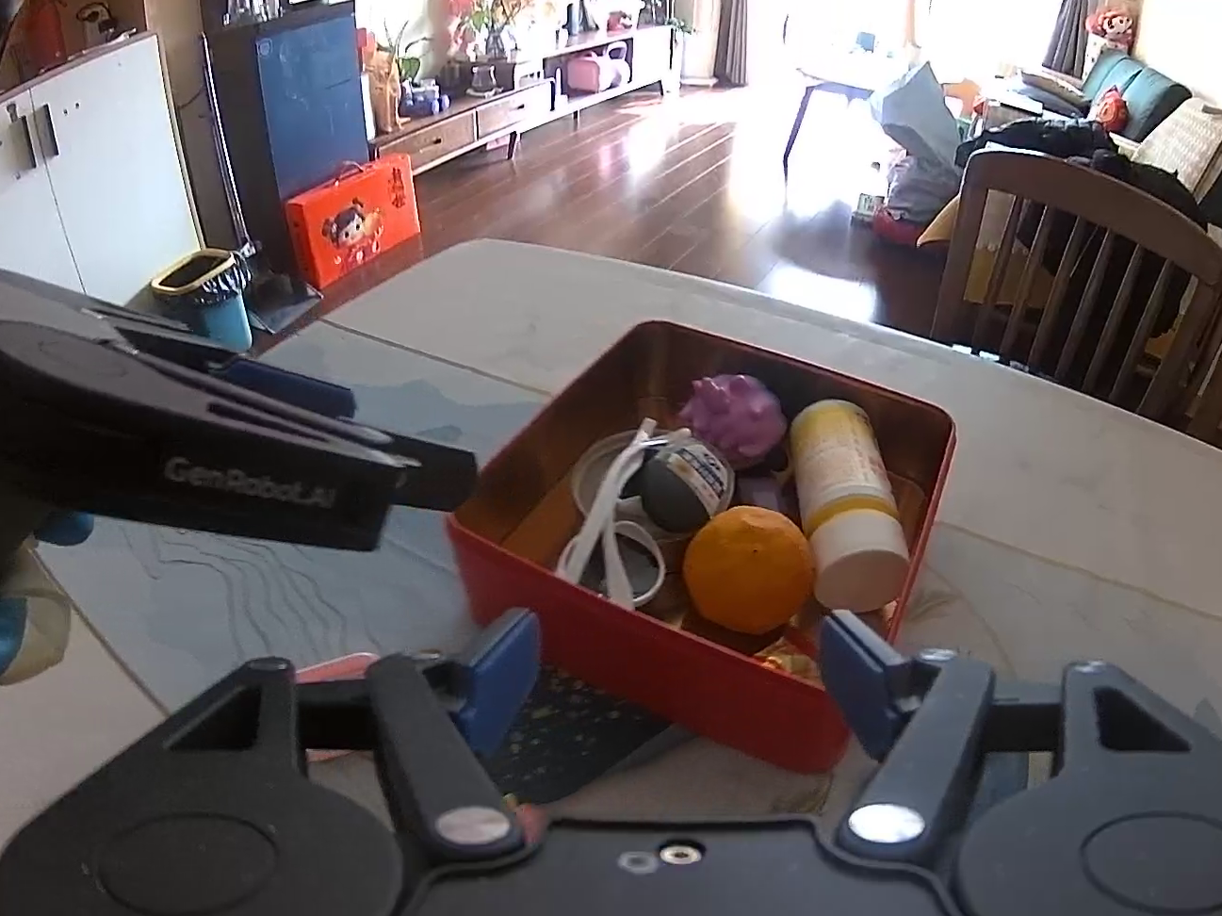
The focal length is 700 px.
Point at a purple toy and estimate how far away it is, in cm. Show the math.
Pixel: (733, 405)
Endpoints: (694, 381), (779, 452)
Size in pixels = √((779 - 694)² + (452 - 381)²) = 111 px
Physical size ≈ 5.5 cm
Distance = focal length · physical size / size in pixels = 700 · 5.5 / 111 = 34.7 cm
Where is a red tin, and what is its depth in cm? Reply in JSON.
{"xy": [604, 633], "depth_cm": 24.9}
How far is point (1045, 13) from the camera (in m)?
3.236
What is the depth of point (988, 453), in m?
0.403
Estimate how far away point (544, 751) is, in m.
0.257
